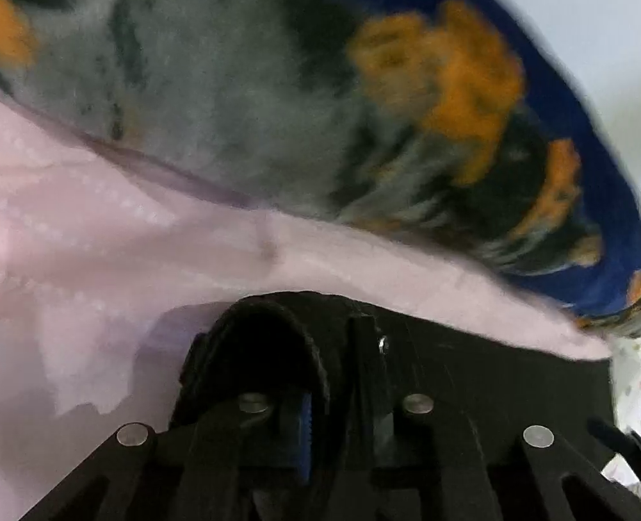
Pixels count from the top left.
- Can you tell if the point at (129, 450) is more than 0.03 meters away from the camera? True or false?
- True.
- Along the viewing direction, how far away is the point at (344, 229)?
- 14.0 centimeters.
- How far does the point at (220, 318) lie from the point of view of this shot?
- 10.1 centimeters.
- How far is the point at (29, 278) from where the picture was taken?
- 7.2 centimeters.
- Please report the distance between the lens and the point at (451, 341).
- 16.0 centimeters.
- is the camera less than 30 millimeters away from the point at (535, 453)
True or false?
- False.
